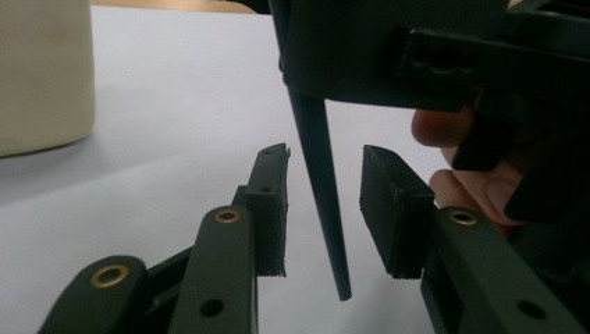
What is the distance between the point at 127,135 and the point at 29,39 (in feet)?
0.283

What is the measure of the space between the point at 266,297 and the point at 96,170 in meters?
0.127

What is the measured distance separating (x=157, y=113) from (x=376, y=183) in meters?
0.198

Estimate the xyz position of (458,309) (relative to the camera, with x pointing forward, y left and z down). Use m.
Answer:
(0.077, -0.042, 0.037)

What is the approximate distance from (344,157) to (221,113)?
0.121m

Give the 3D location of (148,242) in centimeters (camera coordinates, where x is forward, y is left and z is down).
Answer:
(16.3, 7.9, 4.1)

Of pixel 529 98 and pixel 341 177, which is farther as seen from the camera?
pixel 341 177

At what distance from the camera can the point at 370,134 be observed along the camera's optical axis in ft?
1.127

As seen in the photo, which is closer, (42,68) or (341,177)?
(42,68)

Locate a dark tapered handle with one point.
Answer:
(323, 188)

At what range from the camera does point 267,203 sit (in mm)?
91

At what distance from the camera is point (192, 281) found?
6.2 centimetres

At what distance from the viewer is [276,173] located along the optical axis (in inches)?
4.10

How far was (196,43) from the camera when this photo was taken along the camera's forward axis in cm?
35.4

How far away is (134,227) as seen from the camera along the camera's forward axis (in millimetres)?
166

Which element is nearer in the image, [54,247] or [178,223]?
[54,247]

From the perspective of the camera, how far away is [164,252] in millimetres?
162

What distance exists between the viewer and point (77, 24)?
144mm
